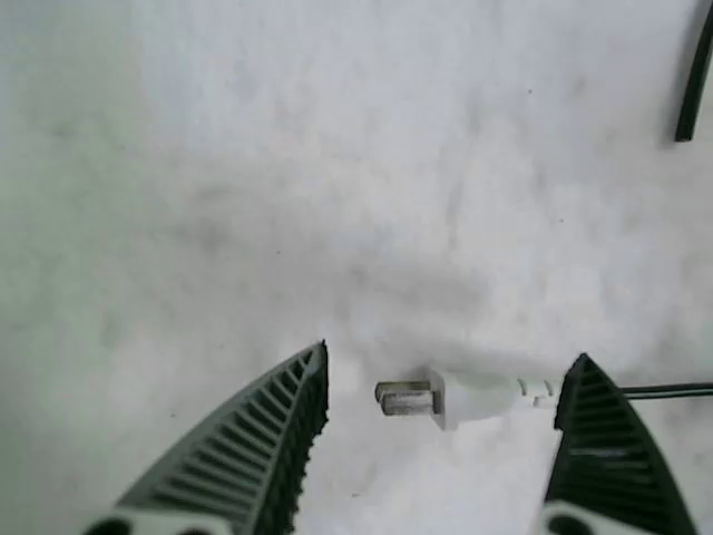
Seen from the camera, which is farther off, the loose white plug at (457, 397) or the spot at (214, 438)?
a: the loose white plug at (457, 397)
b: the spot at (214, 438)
a: the loose white plug at (457, 397)
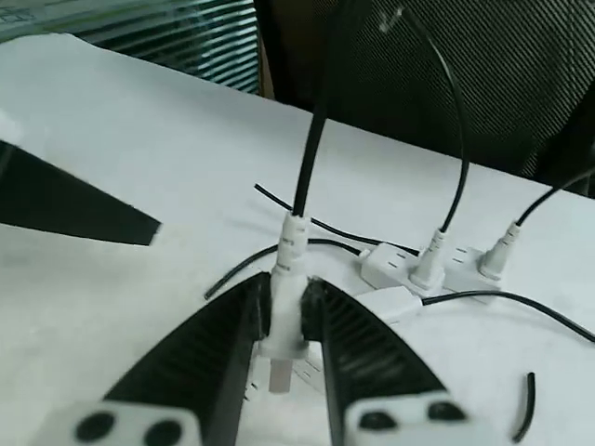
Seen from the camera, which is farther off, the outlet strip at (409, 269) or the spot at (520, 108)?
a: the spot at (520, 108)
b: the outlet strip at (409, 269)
a: the spot at (520, 108)
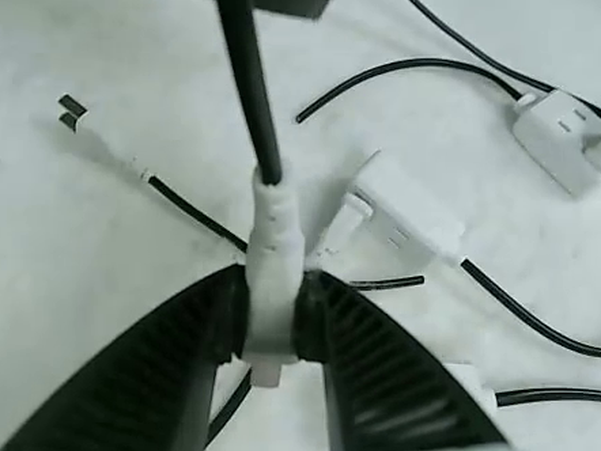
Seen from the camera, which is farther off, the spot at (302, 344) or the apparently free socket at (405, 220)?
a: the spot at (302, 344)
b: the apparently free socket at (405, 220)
b: the apparently free socket at (405, 220)
